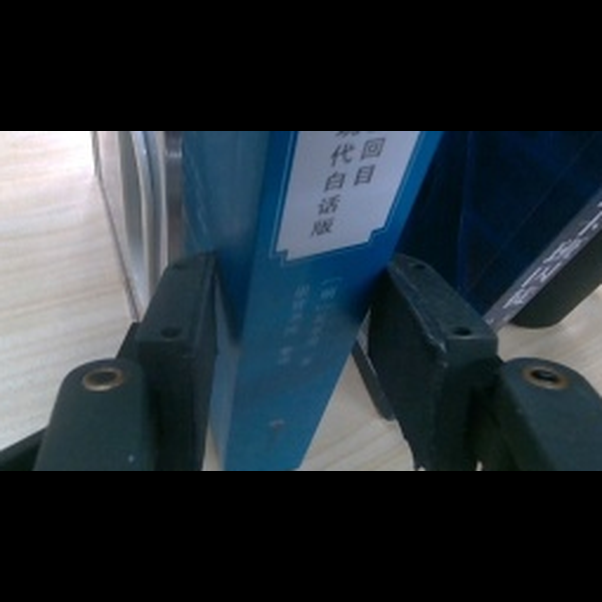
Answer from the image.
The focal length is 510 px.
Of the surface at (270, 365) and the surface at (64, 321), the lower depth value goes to the surface at (270, 365).
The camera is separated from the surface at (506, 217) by 14 cm.
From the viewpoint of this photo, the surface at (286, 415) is 13 cm away.
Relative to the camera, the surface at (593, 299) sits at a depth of 30 cm.
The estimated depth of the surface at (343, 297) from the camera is 9 cm.
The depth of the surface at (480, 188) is 14 cm.
